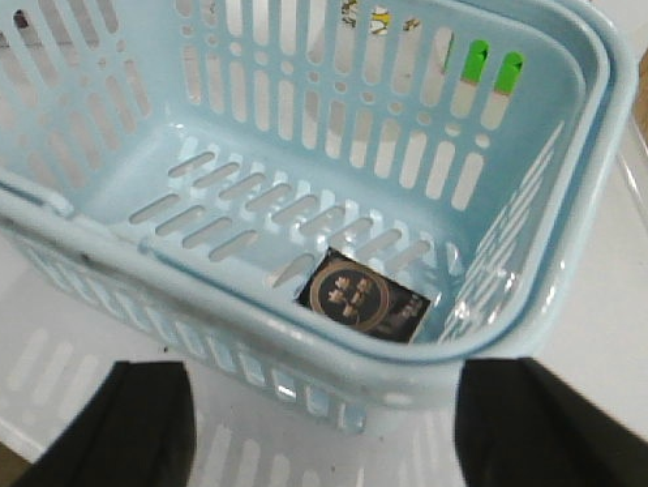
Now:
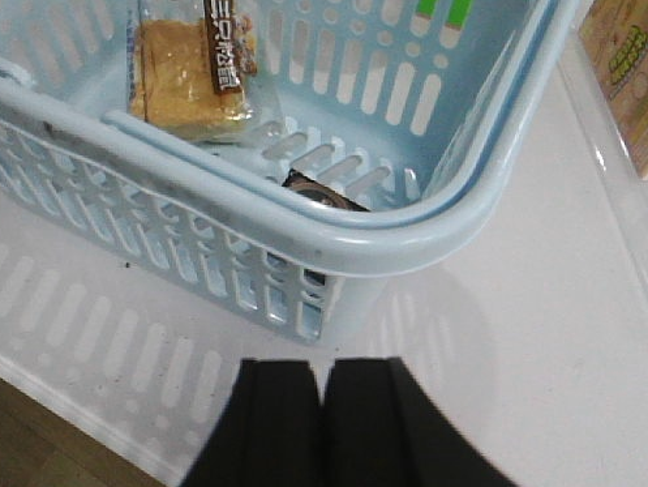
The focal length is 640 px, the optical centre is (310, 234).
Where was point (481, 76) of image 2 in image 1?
[526, 158]
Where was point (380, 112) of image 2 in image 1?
[419, 187]
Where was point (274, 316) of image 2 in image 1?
[315, 410]
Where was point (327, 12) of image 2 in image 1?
[364, 92]
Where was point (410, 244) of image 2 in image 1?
hidden
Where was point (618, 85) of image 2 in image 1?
out of view
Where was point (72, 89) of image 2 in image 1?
[108, 171]
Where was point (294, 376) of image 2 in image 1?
on the gripper
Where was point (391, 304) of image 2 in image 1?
hidden
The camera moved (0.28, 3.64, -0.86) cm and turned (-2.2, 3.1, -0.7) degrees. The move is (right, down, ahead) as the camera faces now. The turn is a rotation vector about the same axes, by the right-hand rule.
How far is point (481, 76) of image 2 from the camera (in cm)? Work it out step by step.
Same point in image 1: (526, 158)
Lens distortion: small
Corrected for the turn = (526, 158) rotated by (2.2, -3.1, 0.7) degrees = (490, 137)
Shift in y = 137 - 76 = 61 px
Pixels from centre = 137 - 234 = -97 px
Depth = (focal length * move down - pixels from centre * move ahead) / shift = (640 * 3.64 - (-97) * (-0.86)) / 61 = (2329.6 - 83.42) / 61 = 2246.18 / 61 = 36.8 cm
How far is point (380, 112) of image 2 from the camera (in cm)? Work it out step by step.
Same point in image 1: (419, 187)
Lens distortion: small
Corrected for the turn = (419, 187) rotated by (2.2, -3.1, 0.7) degrees = (385, 164)
Shift in y = 164 - 112 = 52 px
Pixels from centre = 164 - 234 = -70 px
Depth = (focal length * move down - pixels from centre * move ahead) / shift = (640 * 3.64 - (-70) * (-0.86)) / 52 = (2329.6 - 60.2) / 52 = 2269.4 / 52 = 43.6 cm
